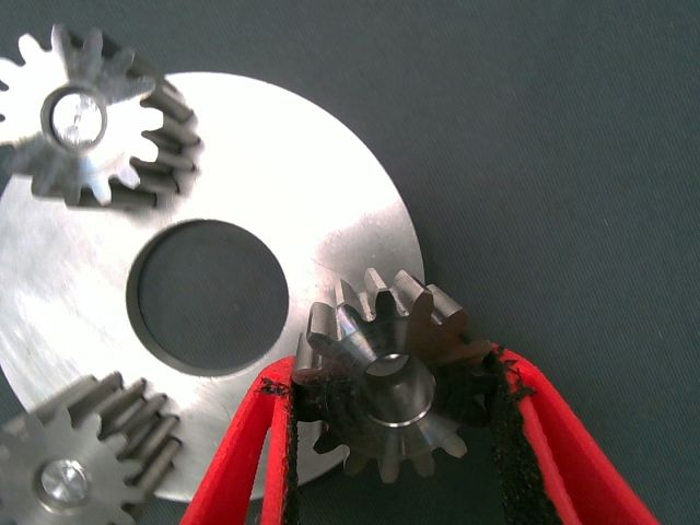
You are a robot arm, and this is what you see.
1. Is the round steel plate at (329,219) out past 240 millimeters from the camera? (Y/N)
N.
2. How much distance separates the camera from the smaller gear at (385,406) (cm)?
8.5 centimeters.
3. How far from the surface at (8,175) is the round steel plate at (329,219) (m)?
0.101 meters.
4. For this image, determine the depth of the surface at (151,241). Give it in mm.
131 millimeters.
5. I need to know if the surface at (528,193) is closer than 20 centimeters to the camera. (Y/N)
Y.
